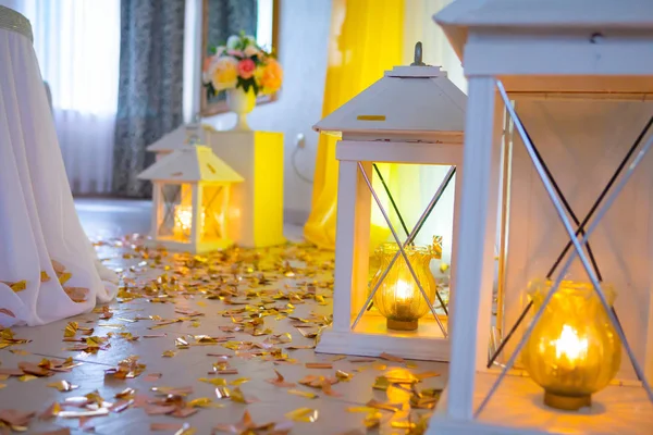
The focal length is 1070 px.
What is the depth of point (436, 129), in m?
1.531
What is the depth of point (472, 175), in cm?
125.9
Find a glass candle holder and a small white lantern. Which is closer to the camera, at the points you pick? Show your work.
Glass candle holder: pixel (571, 344), depth ≈ 129.1 cm
Small white lantern: pixel (395, 287), depth ≈ 162.0 cm
Compare the depths: 129.1 < 162.0
Closer to the camera: glass candle holder
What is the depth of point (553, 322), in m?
1.303
